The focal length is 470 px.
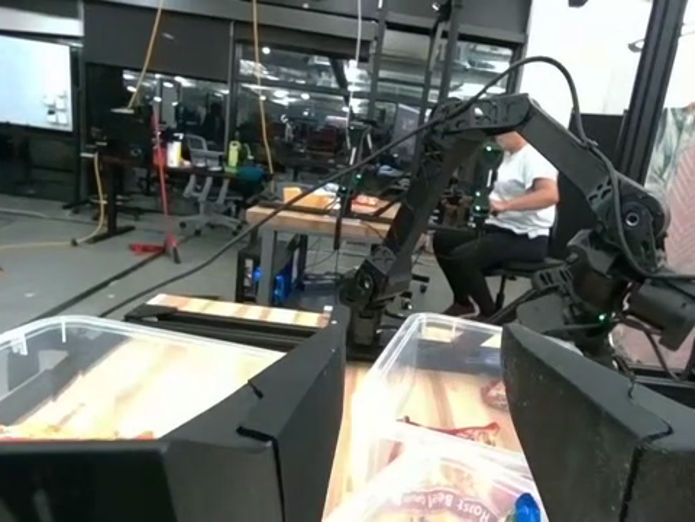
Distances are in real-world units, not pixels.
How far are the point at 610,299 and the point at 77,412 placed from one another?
0.567 meters

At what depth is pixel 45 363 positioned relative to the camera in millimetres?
420

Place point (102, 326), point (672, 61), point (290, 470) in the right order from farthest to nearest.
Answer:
1. point (672, 61)
2. point (102, 326)
3. point (290, 470)

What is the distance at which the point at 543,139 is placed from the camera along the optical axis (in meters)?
0.541

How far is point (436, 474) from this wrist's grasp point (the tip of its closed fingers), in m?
0.231

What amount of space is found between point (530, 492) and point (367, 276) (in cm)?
45.9

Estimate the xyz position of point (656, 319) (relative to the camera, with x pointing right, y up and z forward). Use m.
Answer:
(0.335, -0.064, 0.482)

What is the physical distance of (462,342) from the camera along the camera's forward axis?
0.542 meters

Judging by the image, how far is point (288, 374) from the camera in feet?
0.257

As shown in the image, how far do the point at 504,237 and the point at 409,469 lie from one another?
2474 mm

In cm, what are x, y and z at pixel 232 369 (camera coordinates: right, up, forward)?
(-10.0, -9.5, 41.8)

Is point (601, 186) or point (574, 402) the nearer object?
point (574, 402)

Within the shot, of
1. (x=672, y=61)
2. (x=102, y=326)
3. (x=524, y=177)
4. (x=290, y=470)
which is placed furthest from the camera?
(x=524, y=177)

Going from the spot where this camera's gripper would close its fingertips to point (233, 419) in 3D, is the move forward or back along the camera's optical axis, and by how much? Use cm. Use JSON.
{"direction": "back", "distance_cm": 4.5}

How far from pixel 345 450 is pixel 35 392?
30.7cm

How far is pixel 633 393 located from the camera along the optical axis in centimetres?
6.8

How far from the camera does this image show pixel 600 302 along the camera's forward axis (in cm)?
52.6

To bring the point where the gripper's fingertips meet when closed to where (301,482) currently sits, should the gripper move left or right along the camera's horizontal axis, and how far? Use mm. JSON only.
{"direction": "left", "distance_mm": 24}

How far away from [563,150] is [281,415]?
553 millimetres

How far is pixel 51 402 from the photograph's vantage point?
43.4 cm

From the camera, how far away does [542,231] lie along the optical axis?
2.586 metres

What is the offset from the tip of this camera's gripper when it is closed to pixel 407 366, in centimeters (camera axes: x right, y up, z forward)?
(4.9, -9.5, 40.1)

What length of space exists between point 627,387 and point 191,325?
810 millimetres

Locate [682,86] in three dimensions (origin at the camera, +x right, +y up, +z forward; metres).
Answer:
(2.723, 1.421, 3.600)

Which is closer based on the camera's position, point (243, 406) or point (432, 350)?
point (243, 406)

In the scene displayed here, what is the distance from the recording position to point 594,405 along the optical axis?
65 mm

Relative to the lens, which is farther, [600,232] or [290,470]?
[600,232]
